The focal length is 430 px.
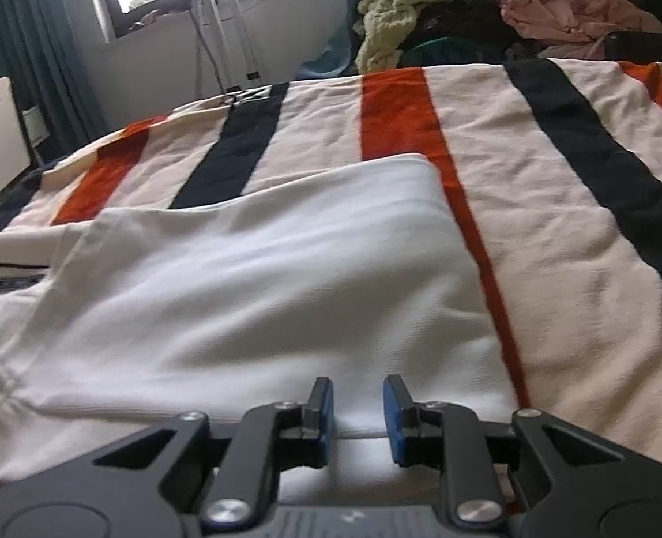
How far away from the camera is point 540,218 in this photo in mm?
292

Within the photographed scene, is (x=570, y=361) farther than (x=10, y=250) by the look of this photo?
No

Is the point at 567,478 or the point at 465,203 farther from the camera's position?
the point at 465,203

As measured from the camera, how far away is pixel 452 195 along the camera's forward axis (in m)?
0.33

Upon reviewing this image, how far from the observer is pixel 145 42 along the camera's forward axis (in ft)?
5.06

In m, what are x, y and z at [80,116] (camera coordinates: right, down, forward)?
(-1.139, -0.698, 1.621)

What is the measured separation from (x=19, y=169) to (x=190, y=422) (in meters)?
1.62

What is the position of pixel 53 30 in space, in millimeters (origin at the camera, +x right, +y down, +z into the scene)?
(-1232, -1056, 1381)

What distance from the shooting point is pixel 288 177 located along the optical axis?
424 mm

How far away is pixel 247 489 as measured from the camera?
0.203ft

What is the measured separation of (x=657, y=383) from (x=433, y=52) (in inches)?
45.60

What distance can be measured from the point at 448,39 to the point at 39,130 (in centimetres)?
170.5

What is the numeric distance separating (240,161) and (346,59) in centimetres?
106.8

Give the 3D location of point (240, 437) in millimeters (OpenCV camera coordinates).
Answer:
(-19, 34, 82)

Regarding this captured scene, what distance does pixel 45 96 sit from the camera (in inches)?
58.89

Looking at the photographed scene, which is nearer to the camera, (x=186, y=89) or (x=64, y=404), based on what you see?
(x=64, y=404)

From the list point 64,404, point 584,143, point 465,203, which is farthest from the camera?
point 584,143

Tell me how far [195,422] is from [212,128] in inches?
22.72

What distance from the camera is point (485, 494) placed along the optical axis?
0.06 metres

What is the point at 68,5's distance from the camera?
138.8cm

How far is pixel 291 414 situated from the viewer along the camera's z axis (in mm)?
97

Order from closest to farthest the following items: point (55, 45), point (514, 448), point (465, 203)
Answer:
point (514, 448), point (465, 203), point (55, 45)

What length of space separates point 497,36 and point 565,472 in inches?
52.27
